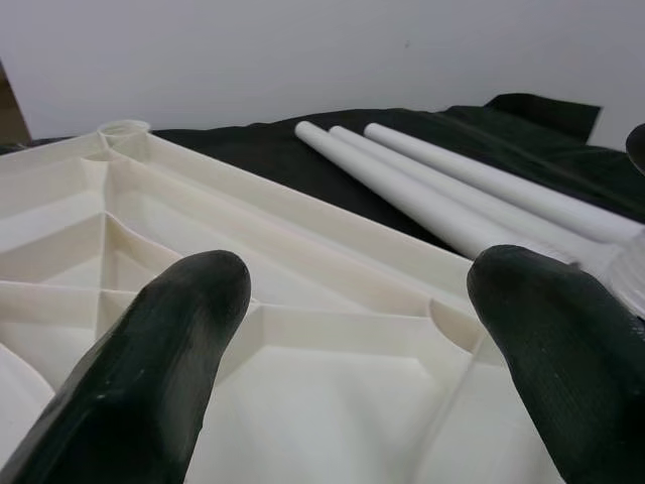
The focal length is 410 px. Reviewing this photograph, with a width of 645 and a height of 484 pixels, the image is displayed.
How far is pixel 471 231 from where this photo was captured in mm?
378

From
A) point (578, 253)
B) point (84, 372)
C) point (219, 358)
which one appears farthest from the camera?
point (578, 253)

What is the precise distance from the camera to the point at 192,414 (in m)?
0.069

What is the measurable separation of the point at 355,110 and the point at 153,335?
2.057 ft

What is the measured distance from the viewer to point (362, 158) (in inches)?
19.81

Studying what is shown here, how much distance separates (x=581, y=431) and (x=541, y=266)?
0.031 m

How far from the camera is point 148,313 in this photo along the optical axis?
0.066 m

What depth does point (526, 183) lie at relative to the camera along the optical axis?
17.11 inches

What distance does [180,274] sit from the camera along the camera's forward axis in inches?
3.17

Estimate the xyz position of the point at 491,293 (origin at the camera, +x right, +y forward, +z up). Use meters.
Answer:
(0.038, 0.094, -0.012)

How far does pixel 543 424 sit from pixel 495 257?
0.036 meters

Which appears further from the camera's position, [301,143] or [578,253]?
[301,143]

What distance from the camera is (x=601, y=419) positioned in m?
0.061

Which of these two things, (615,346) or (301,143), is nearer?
(615,346)

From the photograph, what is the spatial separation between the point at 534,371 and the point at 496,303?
0.059 feet

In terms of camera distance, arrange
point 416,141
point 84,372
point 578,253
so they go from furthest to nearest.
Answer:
point 416,141 > point 578,253 > point 84,372

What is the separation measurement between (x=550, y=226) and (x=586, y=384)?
1.171ft

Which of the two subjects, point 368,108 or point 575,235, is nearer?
point 575,235

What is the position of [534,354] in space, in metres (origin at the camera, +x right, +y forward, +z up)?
(0.040, 0.077, -0.022)

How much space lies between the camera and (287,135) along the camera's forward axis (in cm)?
60.9

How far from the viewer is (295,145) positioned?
1.945ft

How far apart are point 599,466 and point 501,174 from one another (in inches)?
16.92

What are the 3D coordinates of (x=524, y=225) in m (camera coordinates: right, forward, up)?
(0.186, 0.377, 0.015)
